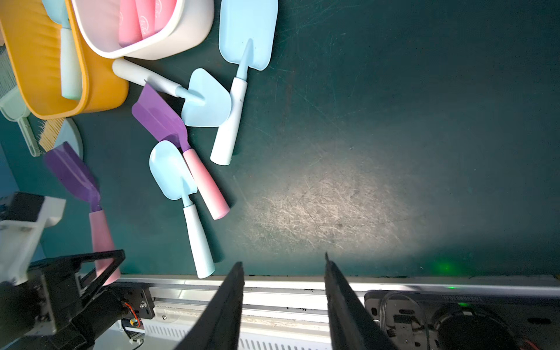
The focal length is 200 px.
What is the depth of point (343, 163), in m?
0.228
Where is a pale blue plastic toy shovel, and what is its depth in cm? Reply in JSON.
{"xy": [168, 165], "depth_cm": 30.3}
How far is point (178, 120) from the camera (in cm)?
27.7
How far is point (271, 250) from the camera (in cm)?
28.2
